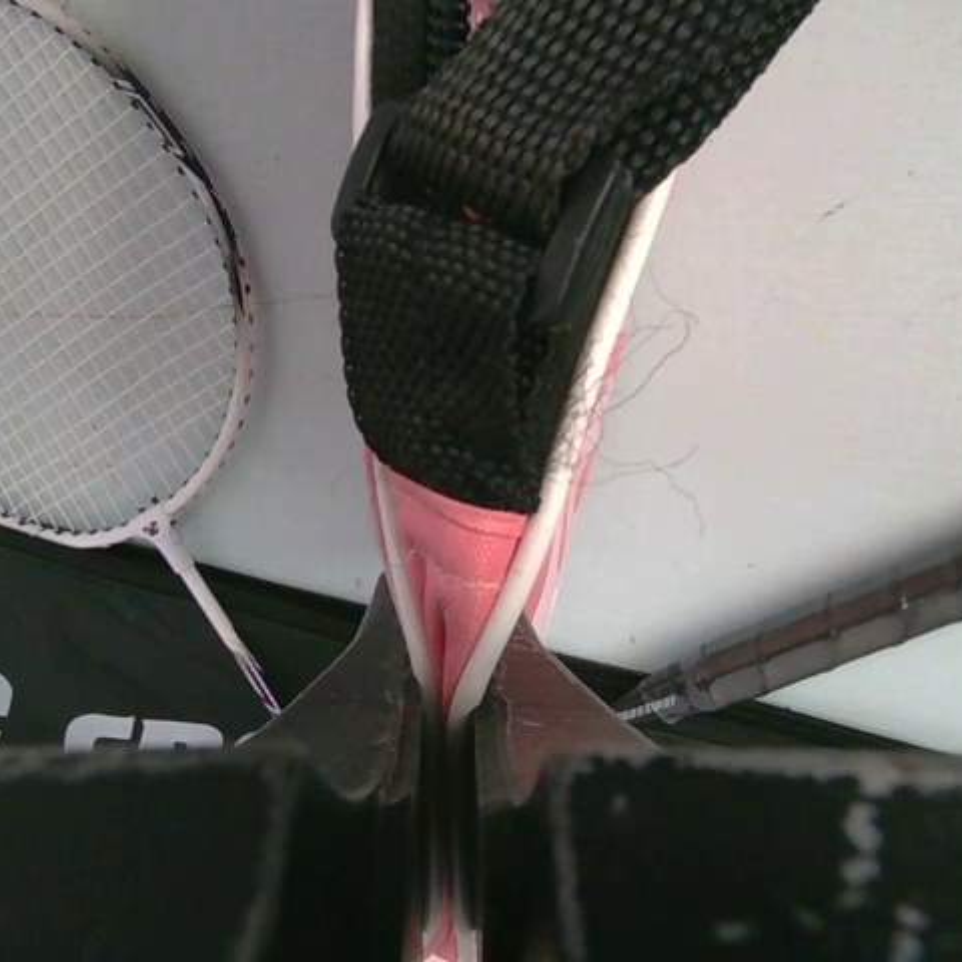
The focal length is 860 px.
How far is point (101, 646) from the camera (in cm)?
40.5
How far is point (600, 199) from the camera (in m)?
0.078
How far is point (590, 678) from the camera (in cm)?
35.7
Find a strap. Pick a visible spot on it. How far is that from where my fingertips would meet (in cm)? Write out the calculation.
Where the fingertips would meet: at (454, 587), depth ≈ 14.9 cm
Strap: at (586, 91), depth ≈ 7.6 cm
Ahead = object depth - fingertip depth = 7.6 - 14.9 = -7.3 cm
Right of the fingertips ≈ 1.2 cm
Down from the fingertips ≈ -5.3 cm
Distance = sqrt(ahead^2 + right^2 + down^2) = sqrt((-7.3)^2 + 1.2^2 + (-5.3)^2) = 9.1 cm
